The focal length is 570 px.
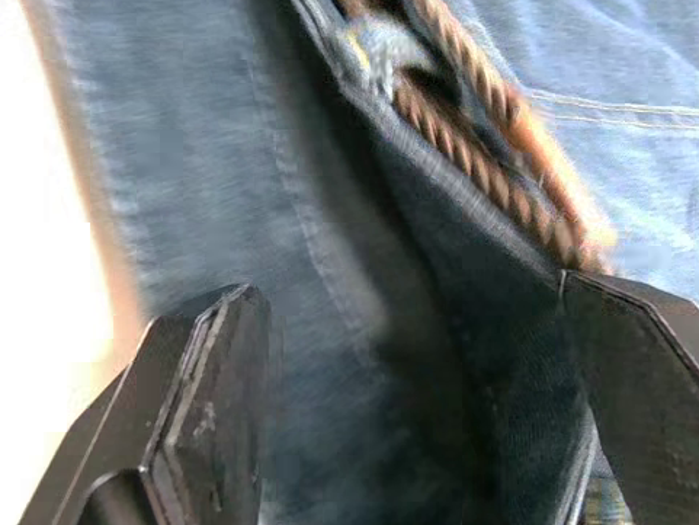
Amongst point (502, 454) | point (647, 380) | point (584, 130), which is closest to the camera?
point (647, 380)

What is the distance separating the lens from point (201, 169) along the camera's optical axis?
125 millimetres

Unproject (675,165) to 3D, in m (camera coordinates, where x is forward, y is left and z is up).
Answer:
(0.216, -0.125, 0.037)

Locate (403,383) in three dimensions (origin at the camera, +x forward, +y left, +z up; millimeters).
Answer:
(107, -10, -23)

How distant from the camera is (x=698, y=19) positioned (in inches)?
10.34

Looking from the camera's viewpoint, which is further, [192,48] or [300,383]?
[192,48]

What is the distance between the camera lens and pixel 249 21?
0.139 m

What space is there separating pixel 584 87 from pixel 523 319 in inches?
5.32

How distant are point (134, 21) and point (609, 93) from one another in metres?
0.161

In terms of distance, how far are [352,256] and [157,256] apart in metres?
0.041

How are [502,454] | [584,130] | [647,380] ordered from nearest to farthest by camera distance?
[647,380] < [502,454] < [584,130]

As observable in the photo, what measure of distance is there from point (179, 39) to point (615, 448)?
0.397ft

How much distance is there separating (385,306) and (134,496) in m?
0.066

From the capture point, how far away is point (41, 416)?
105 millimetres

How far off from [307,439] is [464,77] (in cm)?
6.7

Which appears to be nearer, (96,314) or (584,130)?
(96,314)

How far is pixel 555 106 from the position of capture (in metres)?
0.191

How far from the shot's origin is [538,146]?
9.4cm

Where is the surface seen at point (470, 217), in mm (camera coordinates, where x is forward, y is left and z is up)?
(97, -20, 7)

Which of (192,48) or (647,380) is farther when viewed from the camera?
(192,48)

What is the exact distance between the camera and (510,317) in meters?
0.101

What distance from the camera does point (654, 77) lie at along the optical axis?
0.227 m

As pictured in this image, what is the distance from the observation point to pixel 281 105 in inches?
5.28
